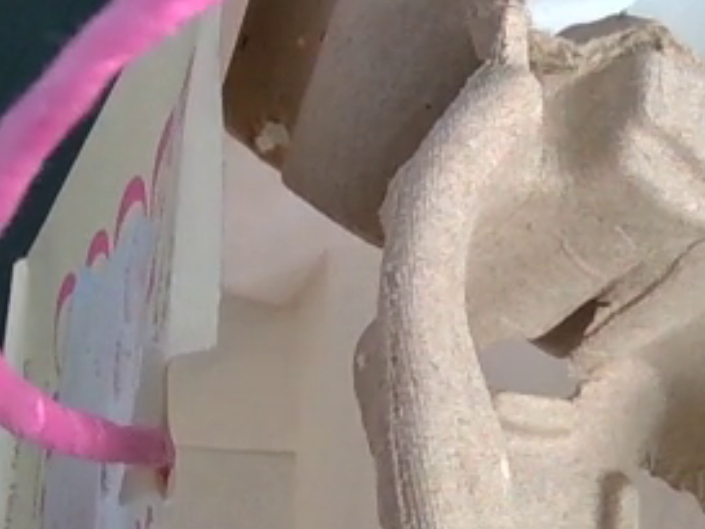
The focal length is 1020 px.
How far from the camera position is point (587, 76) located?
11.8 centimetres

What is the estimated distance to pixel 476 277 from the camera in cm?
12.8

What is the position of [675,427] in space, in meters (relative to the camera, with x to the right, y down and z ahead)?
(0.051, 0.026, 0.157)

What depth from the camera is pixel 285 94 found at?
14.7 cm

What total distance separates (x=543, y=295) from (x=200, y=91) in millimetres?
52

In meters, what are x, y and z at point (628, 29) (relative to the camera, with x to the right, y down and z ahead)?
(0.033, -0.028, 0.118)

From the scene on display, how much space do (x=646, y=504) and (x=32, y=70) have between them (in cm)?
34.6

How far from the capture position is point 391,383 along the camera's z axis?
90mm

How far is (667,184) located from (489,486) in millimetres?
49

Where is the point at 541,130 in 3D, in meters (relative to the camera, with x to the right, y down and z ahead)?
(0.022, -0.015, 0.117)

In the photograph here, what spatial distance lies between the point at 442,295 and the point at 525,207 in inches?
1.24

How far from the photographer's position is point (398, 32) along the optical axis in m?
0.131

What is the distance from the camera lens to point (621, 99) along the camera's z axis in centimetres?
11.6

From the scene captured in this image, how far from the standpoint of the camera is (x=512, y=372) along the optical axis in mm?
151

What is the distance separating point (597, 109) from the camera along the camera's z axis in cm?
11.7

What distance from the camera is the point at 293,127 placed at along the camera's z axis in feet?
0.483
